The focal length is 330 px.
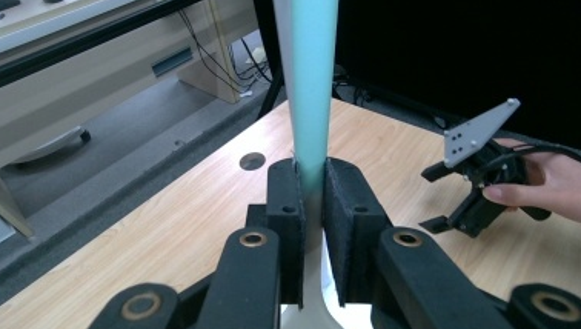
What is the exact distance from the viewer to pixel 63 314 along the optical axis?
438 mm

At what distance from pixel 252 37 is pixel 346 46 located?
0.892m

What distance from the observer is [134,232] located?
1.730 feet

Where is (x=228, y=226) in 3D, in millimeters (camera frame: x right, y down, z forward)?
(-97, 97, 515)

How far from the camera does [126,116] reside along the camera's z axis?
6.225ft

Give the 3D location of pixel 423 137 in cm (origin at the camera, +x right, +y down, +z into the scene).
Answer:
(23.8, -4.8, 60.9)

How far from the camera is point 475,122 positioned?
36.6cm

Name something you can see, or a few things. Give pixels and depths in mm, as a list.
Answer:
- teal handle [312, 99]: 85 mm

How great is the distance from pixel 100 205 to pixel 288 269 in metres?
1.562

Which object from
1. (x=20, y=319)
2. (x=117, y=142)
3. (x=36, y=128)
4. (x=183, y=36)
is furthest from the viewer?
(x=117, y=142)

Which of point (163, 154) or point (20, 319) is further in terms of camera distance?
point (163, 154)

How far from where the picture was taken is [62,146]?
1650 mm

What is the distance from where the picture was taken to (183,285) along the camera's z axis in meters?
0.451

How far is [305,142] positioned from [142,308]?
2.30 inches

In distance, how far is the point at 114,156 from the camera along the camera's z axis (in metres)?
1.641

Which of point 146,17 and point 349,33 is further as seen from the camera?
point 349,33

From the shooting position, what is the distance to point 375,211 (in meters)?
0.077

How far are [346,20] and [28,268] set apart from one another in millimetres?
1648
